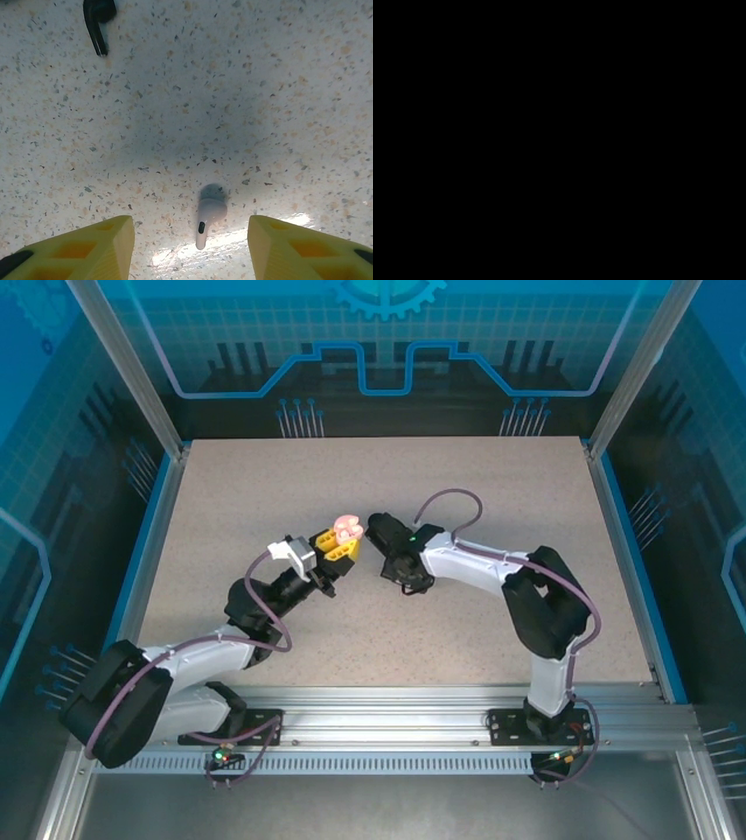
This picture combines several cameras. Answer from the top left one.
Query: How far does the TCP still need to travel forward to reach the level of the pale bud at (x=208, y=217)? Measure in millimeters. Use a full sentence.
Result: Along the gripper's pointing direction, the pale bud at (x=208, y=217) lies ahead of the fingertips by 27 mm.
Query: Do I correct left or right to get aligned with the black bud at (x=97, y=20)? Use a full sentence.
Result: In this image, the black bud at (x=97, y=20) sits on the gripper's left.
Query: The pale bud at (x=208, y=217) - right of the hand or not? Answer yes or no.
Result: Yes.
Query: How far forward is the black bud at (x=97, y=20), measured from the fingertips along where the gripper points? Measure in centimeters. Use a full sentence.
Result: The approach depth from the fingertips to the black bud at (x=97, y=20) is about 7.0 cm.
